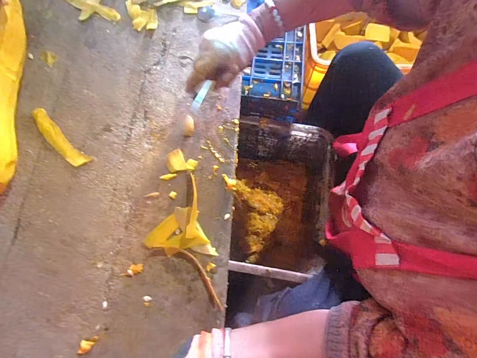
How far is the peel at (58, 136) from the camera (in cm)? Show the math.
Endpoints: (32, 111), (83, 164)
Real size ≈ 13.5 cm
Size in the image = √((83 − 32)² + (164 − 111)²) = 74 px
Focal length ≈ 250 px
Distance = focal length × real size ÷ size in the image = 250 × 13.5 ÷ 74 = 45.6 cm
